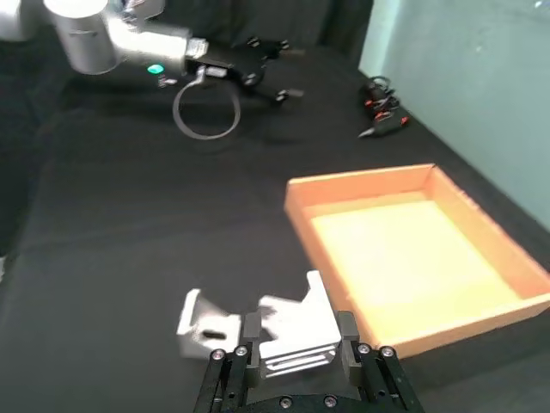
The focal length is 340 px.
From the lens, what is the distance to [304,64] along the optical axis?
747mm

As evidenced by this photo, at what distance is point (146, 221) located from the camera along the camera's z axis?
0.359m

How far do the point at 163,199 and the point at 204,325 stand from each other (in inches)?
6.71

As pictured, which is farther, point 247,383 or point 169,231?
point 169,231

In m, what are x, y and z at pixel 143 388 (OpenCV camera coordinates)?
(-0.094, 0.130, 0.241)

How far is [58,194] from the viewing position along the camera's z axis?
37.4 centimetres

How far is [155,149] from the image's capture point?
1.497ft

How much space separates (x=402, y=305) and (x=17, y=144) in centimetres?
107.4

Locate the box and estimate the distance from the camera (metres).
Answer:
(447,331), 0.262 metres

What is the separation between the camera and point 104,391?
0.237 metres

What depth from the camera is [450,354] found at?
288 millimetres

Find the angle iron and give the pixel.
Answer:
[294, 329]

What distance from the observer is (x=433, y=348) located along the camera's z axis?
0.948 feet

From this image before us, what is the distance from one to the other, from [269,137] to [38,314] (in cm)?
35.9

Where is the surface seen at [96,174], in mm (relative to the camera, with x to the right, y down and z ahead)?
(-214, -40, 405)

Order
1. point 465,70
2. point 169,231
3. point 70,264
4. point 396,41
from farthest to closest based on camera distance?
point 396,41
point 465,70
point 169,231
point 70,264

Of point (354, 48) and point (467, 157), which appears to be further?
point (354, 48)

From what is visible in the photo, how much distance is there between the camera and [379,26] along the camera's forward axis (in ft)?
3.413

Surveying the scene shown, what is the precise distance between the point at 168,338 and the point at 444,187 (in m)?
0.356
